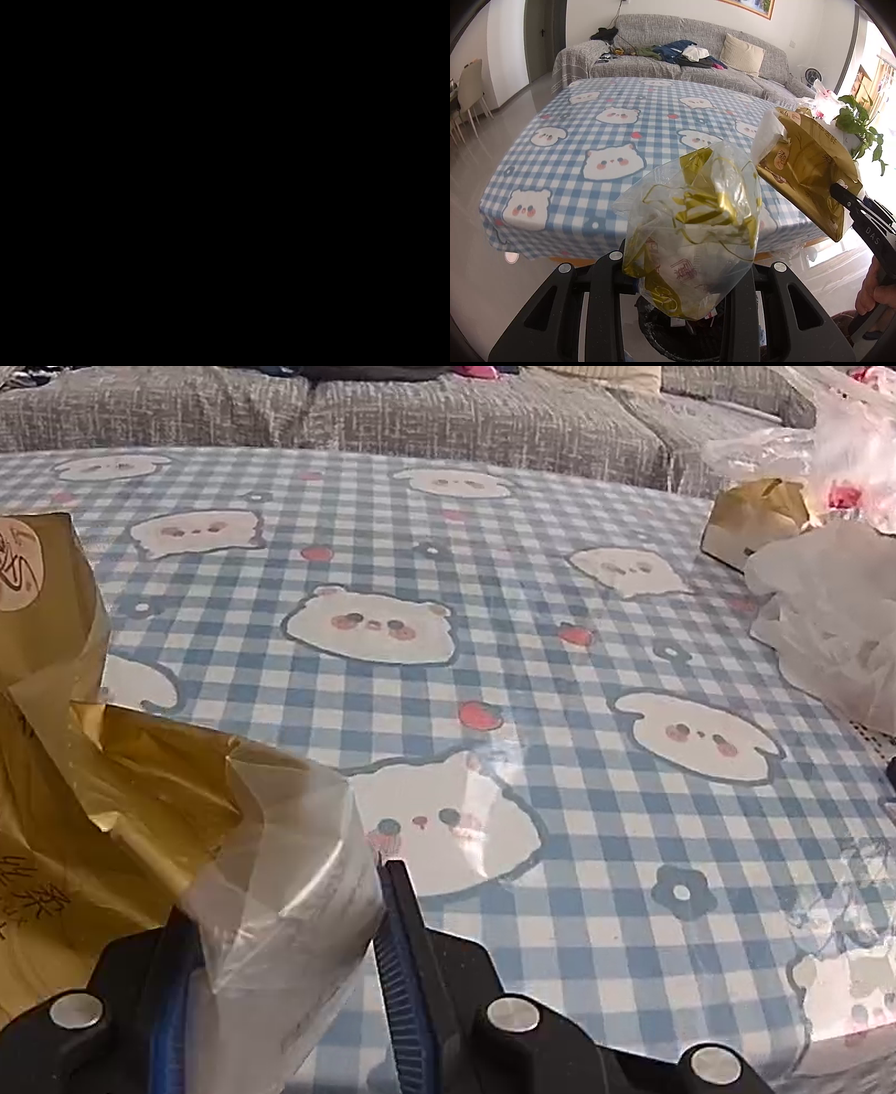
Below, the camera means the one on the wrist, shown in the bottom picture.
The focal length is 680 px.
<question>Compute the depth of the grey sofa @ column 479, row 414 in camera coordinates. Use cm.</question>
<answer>It's roughly 109.5 centimeters from the lens.</answer>
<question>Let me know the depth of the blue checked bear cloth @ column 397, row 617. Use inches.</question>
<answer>The camera is 16.4 inches from the blue checked bear cloth @ column 397, row 617.</answer>
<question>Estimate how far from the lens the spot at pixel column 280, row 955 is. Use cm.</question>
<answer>That's 9.1 centimeters.</answer>
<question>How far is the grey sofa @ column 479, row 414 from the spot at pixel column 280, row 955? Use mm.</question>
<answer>Straight line: 1160 millimeters.</answer>
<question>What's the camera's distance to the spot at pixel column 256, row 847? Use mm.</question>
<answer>The spot at pixel column 256, row 847 sits about 96 millimeters away.</answer>
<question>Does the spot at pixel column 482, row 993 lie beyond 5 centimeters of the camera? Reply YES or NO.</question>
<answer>YES.</answer>
